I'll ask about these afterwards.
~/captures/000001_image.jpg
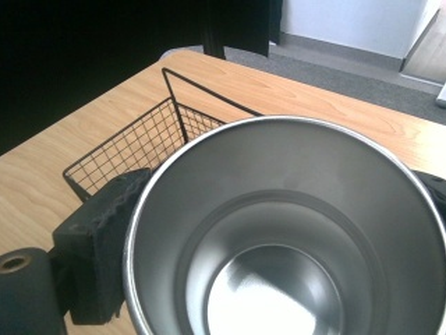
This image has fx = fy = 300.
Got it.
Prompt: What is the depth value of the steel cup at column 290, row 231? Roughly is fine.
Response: It's about 101 mm away.

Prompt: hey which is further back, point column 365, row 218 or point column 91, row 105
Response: Farther: point column 91, row 105

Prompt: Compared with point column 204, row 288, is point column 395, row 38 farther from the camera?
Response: Yes

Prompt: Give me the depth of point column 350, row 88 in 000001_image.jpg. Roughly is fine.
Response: 1602 mm, roughly.

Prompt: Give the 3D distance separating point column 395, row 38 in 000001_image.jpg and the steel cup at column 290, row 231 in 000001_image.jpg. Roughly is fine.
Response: Looks like 1886 mm.

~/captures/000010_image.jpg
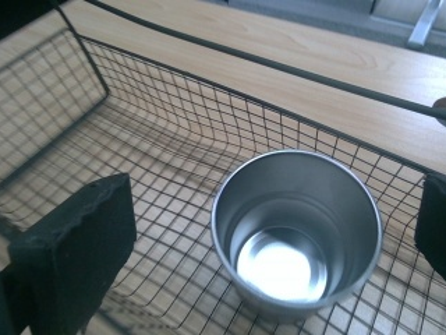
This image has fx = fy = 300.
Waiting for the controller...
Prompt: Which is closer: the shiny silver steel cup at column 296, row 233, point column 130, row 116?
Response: That would be the shiny silver steel cup at column 296, row 233.

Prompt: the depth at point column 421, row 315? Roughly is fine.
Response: About 178 mm.

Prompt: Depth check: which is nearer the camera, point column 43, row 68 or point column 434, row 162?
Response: Point column 434, row 162 is closer.

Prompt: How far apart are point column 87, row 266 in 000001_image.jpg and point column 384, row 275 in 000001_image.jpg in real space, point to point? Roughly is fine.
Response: Close to 74 mm.

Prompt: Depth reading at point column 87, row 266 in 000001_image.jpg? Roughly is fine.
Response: 66 mm from the camera.

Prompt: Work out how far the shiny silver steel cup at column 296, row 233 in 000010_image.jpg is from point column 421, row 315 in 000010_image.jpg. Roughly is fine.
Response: Around 91 mm, point to point.

